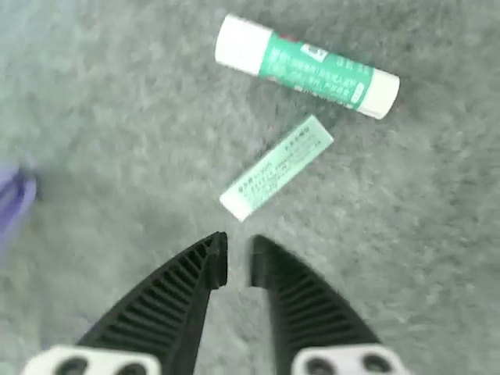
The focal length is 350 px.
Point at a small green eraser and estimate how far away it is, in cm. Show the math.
Location: (276, 169)
Endpoints: (228, 210), (323, 127)
Size in the image = sqrt((323 - 228)^2 + (210 - 127)^2) = 126 px
Real size ≈ 6.1 cm
Distance = focal length * real size / size in the image = 350 * 6.1 / 126 = 16.9 cm
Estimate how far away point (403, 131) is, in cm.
17.2
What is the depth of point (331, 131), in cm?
17.4
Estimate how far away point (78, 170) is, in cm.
18.9
